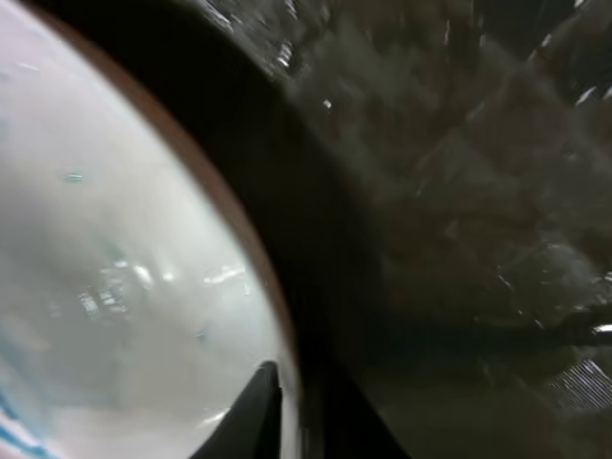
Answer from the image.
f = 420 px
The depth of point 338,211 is 3.1 inches.
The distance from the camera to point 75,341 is 4.2 inches.
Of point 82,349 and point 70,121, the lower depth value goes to point 70,121.
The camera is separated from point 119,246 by 3.6 inches.
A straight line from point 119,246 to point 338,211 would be 1.9 inches long.
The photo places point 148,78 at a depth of 2.9 inches.
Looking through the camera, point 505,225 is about 2.9 inches away.
